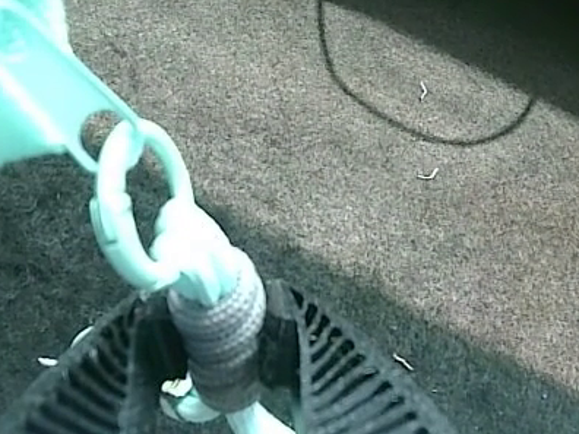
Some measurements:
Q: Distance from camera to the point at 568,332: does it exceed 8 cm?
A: Yes.
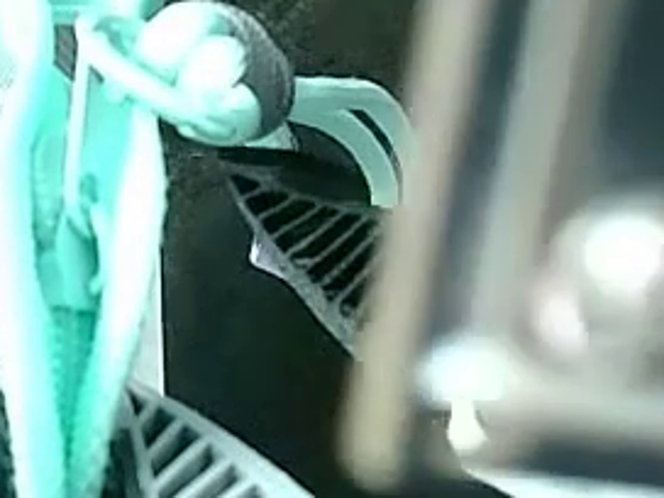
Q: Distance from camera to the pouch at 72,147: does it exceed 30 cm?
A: No.
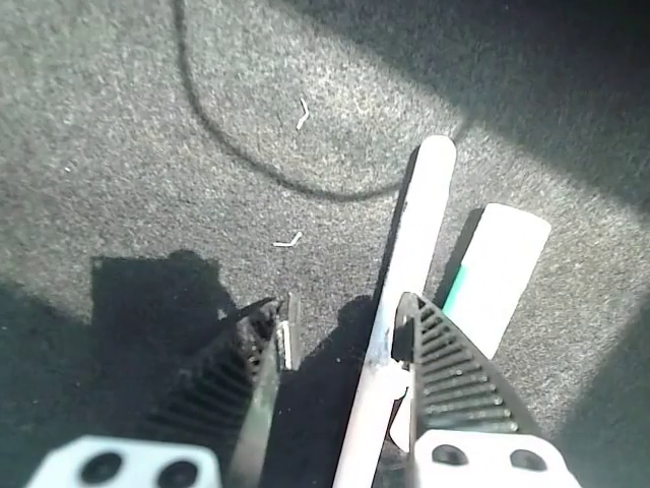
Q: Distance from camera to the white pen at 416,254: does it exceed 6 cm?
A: Yes.
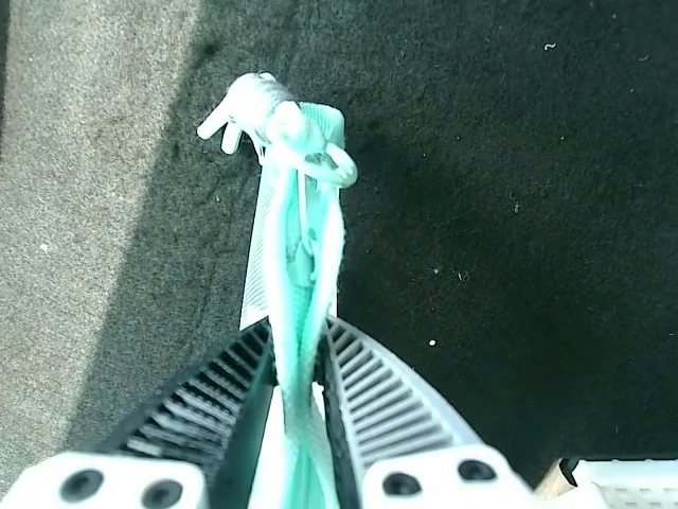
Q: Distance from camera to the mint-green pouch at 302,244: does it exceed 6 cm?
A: Yes.
